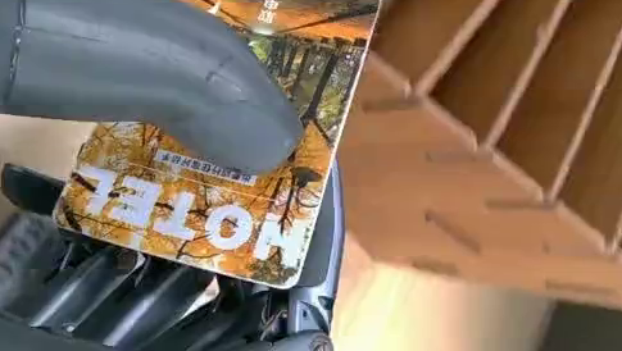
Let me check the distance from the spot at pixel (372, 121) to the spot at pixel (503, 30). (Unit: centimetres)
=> about 6.2 cm
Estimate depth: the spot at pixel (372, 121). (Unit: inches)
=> about 7.1 in
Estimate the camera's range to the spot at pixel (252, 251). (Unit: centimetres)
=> about 11.7 cm
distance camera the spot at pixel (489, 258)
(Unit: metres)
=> about 0.216 m
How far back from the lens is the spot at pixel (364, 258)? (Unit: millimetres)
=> about 271 mm
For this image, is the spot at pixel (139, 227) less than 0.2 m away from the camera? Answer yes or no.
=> yes
